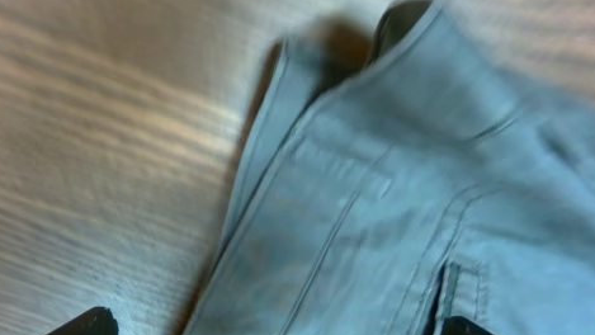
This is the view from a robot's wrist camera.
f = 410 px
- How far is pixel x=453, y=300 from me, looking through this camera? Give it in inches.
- About 8.2 inches.
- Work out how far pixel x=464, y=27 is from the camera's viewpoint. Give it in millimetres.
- 188 millimetres or so.
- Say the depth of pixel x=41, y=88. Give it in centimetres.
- That's 16.1 centimetres.
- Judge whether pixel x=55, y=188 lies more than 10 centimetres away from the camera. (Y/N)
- Y
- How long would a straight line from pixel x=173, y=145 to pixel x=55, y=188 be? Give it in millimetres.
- Somewhere around 53 millimetres.
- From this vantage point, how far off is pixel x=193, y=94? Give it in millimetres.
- Pixel x=193, y=94 sits about 172 millimetres away.
